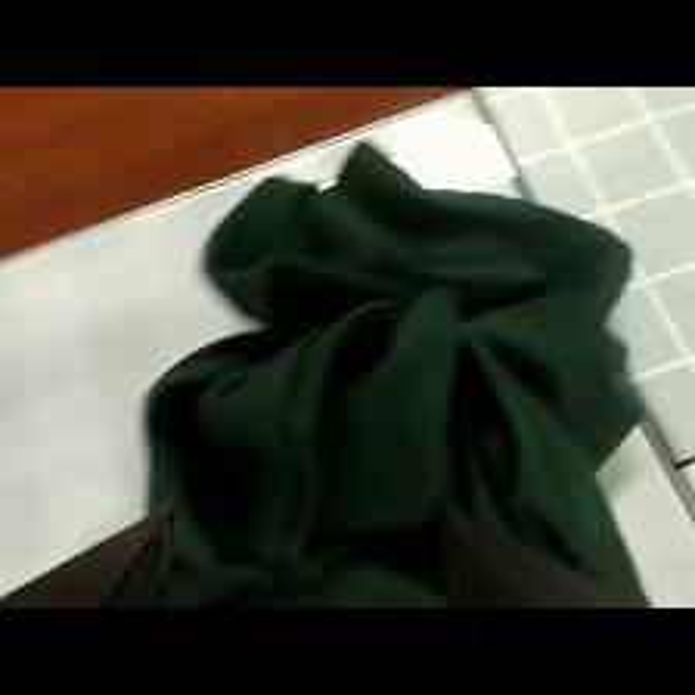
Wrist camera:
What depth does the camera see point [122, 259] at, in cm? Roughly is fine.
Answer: Approximately 42 centimetres.
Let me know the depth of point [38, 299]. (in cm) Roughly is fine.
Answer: I'd estimate 42 centimetres.
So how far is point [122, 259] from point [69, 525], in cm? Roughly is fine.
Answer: It comes to 16 centimetres.
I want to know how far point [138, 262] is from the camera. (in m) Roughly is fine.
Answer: That's 0.42 metres.
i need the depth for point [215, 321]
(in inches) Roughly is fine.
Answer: The camera is 16 inches from point [215, 321].
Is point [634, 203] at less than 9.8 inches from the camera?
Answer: No.
